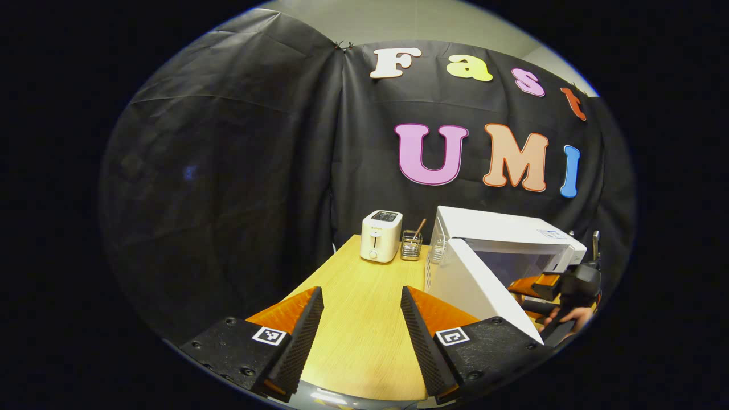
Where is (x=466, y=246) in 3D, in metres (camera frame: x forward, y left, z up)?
(0.265, -0.173, -0.073)

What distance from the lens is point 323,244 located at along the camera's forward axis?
861 mm

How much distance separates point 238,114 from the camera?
36.2cm

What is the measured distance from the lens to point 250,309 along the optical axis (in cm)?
45.9

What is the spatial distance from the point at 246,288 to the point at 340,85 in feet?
3.614

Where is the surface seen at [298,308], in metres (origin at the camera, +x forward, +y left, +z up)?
(0.098, 0.043, -0.075)

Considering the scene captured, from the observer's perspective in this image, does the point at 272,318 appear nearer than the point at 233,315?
Yes

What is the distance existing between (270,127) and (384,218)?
527 millimetres

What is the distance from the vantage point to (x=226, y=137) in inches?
13.81

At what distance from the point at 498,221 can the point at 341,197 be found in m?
0.658

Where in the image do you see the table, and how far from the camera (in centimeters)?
(365, 296), 42.0 centimeters

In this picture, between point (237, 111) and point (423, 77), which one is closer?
point (237, 111)

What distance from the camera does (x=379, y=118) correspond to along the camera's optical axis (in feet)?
2.407

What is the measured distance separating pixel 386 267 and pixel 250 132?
0.657 metres

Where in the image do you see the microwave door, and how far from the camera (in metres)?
(483, 290), 0.154 metres

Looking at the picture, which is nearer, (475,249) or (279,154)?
(475,249)

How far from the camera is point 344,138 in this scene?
0.788m

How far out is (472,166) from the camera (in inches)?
25.24

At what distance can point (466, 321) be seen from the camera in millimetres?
76
